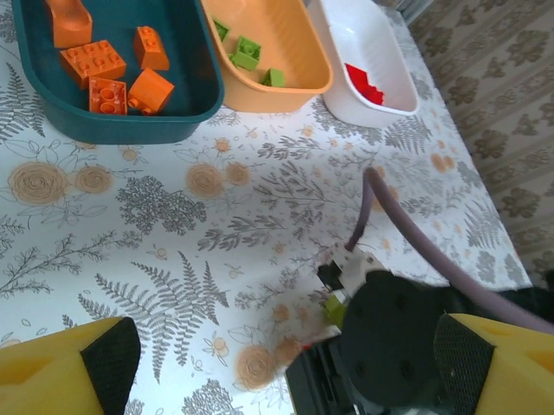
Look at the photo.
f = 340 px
1. If each half of the frame held a separate inventory, which half's inventory, left or right, would be missing the orange lego seen at (97, 60)?
right
2. Was the camera aimed too far right to have the orange brick seen at (106, 92) centred?
yes
